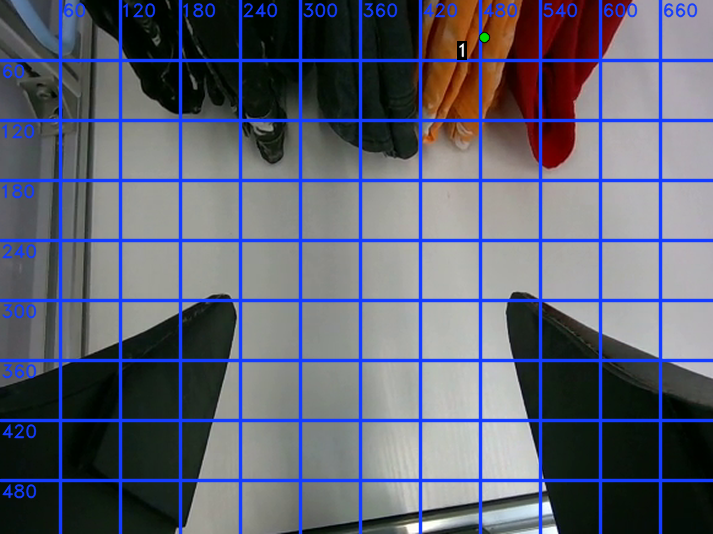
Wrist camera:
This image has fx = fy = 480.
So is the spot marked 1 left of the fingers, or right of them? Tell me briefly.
Right!
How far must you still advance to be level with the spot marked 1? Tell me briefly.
About 235 mm, forward only.
